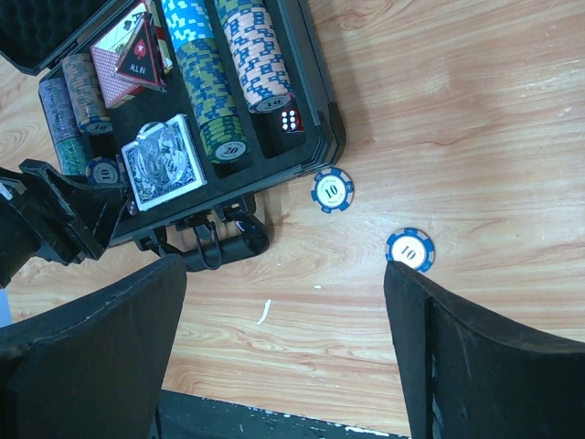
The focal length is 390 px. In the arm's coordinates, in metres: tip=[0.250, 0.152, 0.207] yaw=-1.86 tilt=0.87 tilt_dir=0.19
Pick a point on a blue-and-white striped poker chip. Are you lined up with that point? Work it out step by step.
Blue-and-white striped poker chip: pixel (409, 242)
Going straight down, the gripper lands at: (409, 210)
Offset right in the image: about 0.000 m
Offset up in the image: about -0.026 m
Image right, in the arm's axes = (cos(yaw), sin(yaw)) = (cos(-1.86), sin(-1.86)) = (-0.285, -0.958)
Image up, in the arm's axes = (-sin(yaw), cos(yaw)) = (0.958, -0.285)
Move = offset right * image right + offset up * image up = 0.000 * (-0.285, -0.958) + (-0.026) * (0.958, -0.285) = (-0.025, 0.007) m
New position = tip + move = (0.250, 0.152) + (-0.025, 0.007) = (0.225, 0.159) m
Length of the move = sqrt((-0.025)^2 + 0.007^2) = 0.026 m
Lined up (within 0.02 m)? 0.026 >= 0.02, so no
